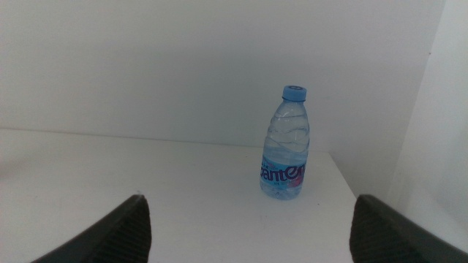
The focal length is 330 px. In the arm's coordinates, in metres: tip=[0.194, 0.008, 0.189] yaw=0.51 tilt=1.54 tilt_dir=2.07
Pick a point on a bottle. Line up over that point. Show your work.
Bottle: at (287, 139)
Spot straight below the gripper: below the picture
Gap right in the picture ≈ 0.075 m
Gap up in the picture ≈ 0.309 m
Picture right, in the arm's axes = (cos(yaw), sin(yaw)) = (cos(0.51), sin(0.51)) = (0.873, 0.488)
Picture up, in the arm's axes = (-sin(yaw), cos(yaw)) = (-0.488, 0.873)
Move = gap right * picture right + gap up * picture up = 0.075 * (0.873, 0.488) + 0.309 * (-0.488, 0.873) = (-0.085, 0.306) m
Target = tip + move = (0.194, 0.008) + (-0.085, 0.306) = (0.109, 0.314) m
Length of the move = sqrt((-0.085)^2 + 0.306^2) = 0.318 m
Already lined up (within 0.02 m)? 0.318 >= 0.02, so no
